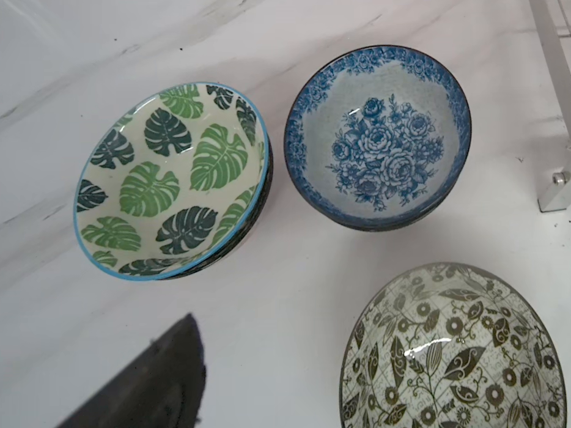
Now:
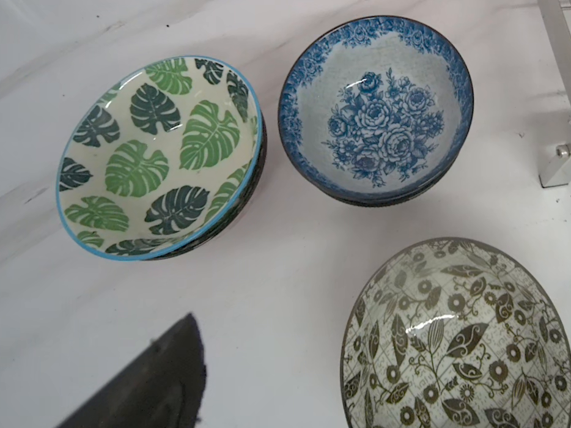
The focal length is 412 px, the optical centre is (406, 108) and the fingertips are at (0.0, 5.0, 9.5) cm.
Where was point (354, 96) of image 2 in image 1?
[357, 121]
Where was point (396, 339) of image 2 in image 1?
[395, 361]
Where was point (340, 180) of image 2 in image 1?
[342, 204]
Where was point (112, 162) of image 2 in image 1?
[126, 183]
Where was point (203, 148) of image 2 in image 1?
[213, 169]
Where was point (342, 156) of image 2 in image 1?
[345, 179]
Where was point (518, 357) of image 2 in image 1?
[514, 382]
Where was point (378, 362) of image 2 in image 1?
[377, 383]
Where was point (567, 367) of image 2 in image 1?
[559, 394]
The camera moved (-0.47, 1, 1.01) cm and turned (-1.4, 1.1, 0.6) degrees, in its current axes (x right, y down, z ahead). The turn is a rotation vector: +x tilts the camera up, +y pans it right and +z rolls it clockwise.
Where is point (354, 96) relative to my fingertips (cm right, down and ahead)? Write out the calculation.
In image 1: (357, 121)
Lens distortion: small, but non-square pixels can throw off triangulation
Estimated depth ≈ 29.3 cm
Right of the camera ≈ -3.7 cm
Down from the camera ≈ -0.7 cm
From the fingertips = (right, down, depth) − fingertips = (-3.7, -0.7, 29.3) − (0.0, 5.0, 9.5) = (-3.7, -5.7, 19.8) cm
Would the fingertips close on that exact spot? no
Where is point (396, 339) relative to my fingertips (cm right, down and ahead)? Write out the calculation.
In image 1: (395, 361)
Lens distortion: small
Corrected for the turn = (395, 361) rotated by (1.4, -1.1, -0.6) degrees = (390, 348)
Shift in y = 348 − 339 = 9 px, too small to triangulate
Estimated depth ≈ 23.5 cm
Right of the camera ≈ -0.6 cm
Down from the camera ≈ 12.4 cm
From the fingertips = (right, down, depth) − fingertips = (-0.6, 12.4, 23.5) − (0.0, 5.0, 9.5) = (-0.6, 7.4, 14.0) cm
Would the fingertips close on that exact spot? no
